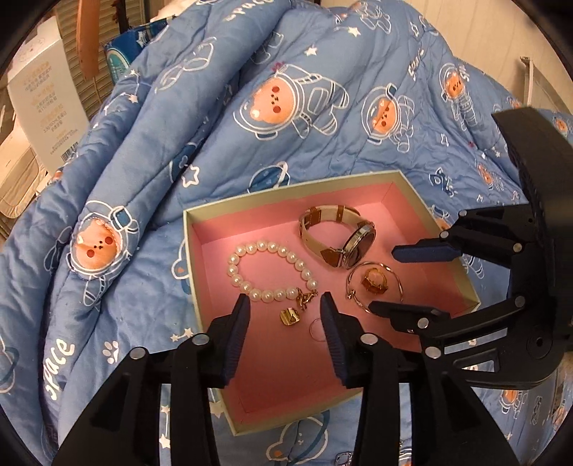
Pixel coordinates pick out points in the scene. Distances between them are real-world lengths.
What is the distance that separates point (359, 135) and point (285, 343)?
0.229 metres

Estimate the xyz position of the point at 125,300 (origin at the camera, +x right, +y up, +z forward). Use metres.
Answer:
(-0.134, -0.050, 0.142)

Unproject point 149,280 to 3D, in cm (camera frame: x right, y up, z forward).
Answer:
(-11.3, -3.2, 15.6)

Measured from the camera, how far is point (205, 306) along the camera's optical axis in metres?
0.131

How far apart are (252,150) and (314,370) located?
0.191 metres

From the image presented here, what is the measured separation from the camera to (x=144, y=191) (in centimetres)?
14.6

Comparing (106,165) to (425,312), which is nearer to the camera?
(425,312)

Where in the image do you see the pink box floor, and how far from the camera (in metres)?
[287,366], 0.140 metres

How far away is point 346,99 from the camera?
189 mm

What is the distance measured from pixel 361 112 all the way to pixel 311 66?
84mm

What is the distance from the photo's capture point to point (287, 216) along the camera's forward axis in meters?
0.194

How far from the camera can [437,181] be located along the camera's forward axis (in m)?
0.259

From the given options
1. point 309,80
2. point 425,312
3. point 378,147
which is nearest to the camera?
point 425,312

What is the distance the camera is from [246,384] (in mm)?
131

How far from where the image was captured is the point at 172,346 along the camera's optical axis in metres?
0.134

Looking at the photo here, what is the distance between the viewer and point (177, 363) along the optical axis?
6.0 centimetres

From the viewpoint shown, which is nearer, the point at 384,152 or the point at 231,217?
the point at 231,217

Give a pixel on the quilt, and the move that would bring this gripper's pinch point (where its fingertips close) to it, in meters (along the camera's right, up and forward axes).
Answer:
(215,125), offset (-0.069, 0.147, 0.055)

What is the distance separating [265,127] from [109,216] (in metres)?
0.154
